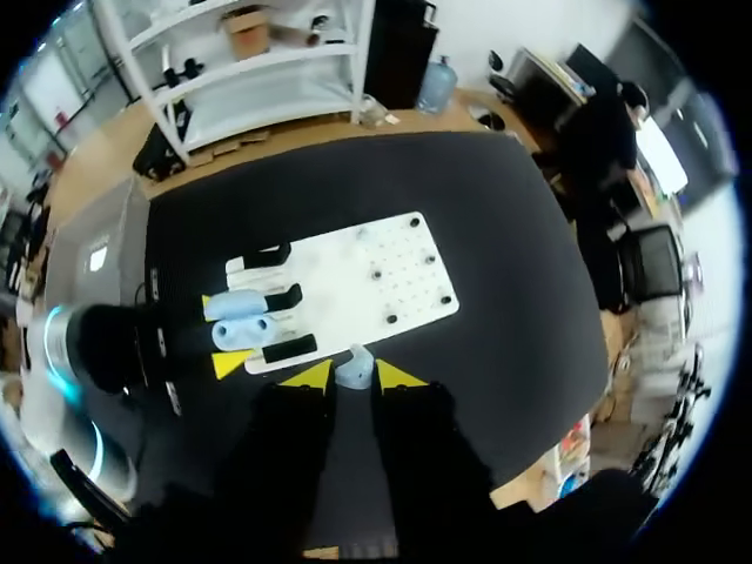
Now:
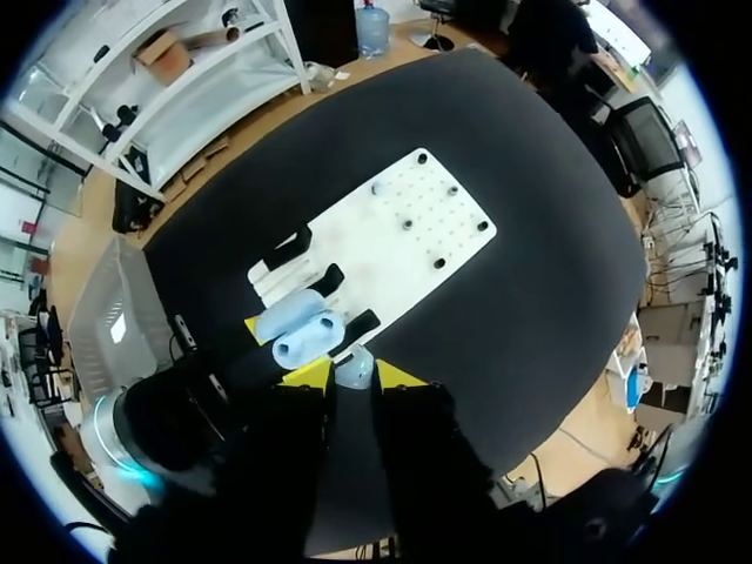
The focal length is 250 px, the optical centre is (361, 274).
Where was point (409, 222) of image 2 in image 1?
[379, 274]
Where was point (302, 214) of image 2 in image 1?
[290, 231]
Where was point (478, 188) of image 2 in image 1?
[456, 266]
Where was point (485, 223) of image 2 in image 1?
[449, 299]
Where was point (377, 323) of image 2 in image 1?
[314, 349]
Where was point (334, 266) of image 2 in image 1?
[297, 286]
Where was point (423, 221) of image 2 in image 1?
[392, 277]
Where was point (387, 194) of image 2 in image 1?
[370, 242]
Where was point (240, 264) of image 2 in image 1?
[223, 253]
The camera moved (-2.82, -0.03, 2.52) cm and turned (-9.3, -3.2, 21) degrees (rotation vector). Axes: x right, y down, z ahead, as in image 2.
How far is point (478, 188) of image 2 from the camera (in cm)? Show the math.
In image 1: (456, 266)
Lens distortion: too large to triangulate
Estimated depth ≈ 30.6 cm
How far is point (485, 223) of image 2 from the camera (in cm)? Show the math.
In image 1: (449, 299)
Lens distortion: too large to triangulate
Estimated depth ≈ 28.4 cm
